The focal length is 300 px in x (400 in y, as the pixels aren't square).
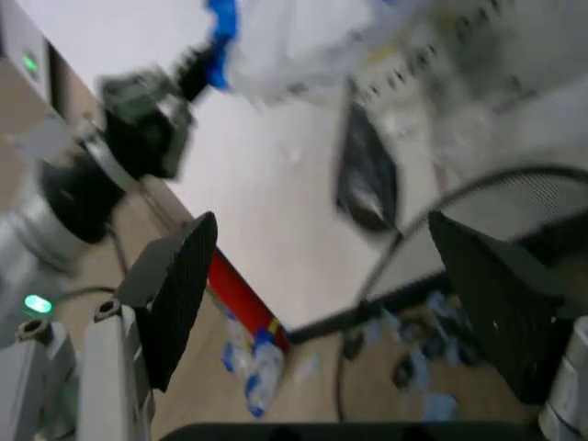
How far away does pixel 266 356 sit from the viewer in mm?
988

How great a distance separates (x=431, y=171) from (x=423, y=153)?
0.097ft

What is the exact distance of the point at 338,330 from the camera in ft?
2.878

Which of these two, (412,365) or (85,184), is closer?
(85,184)

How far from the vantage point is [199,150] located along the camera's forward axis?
0.785 m

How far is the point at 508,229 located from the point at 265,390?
2.465 ft

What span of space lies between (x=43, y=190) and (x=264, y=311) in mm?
840

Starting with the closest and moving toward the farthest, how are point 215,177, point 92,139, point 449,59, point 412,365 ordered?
point 92,139 < point 449,59 < point 412,365 < point 215,177

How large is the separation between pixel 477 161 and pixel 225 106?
0.505 m

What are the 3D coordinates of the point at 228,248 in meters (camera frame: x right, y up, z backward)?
(-0.199, -0.061, -0.952)

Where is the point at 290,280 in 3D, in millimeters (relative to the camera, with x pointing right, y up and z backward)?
(0, -127, -882)

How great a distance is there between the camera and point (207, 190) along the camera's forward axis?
2.814 feet

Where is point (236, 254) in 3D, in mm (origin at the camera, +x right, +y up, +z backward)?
(-172, -76, -949)

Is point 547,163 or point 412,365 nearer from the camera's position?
point 547,163

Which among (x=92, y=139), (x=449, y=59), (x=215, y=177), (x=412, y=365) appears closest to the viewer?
(x=92, y=139)

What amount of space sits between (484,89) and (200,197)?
0.726 meters

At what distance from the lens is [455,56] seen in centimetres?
39.2

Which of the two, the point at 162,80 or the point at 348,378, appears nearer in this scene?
the point at 162,80

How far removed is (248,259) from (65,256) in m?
0.660

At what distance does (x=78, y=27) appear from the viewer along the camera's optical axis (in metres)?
0.769

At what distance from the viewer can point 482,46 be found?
372 millimetres

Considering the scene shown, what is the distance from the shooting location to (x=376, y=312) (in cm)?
75.7

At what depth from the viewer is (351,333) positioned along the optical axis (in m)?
0.813
